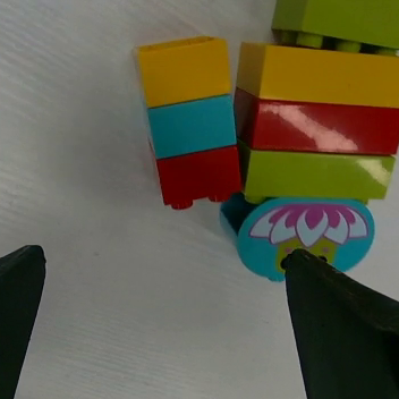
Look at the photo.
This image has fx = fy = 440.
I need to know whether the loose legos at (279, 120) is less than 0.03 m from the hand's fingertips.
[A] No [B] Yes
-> [A] No
